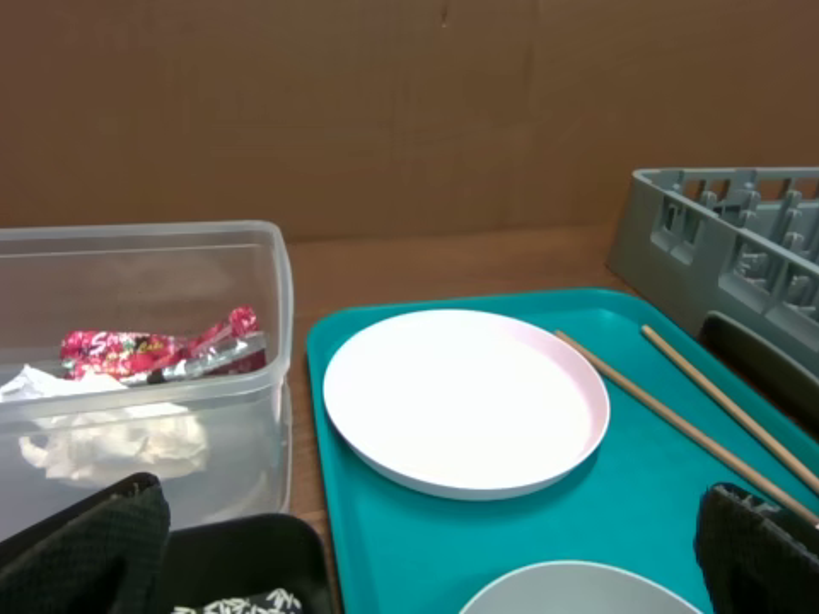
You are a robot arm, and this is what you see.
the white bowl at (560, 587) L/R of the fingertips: right
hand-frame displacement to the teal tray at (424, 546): left: 0.5 cm, down: 16.1 cm and forward: 12.9 cm
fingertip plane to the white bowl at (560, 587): 8.0 cm
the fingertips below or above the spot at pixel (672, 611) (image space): above
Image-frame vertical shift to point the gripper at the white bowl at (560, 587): down
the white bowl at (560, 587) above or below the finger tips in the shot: below
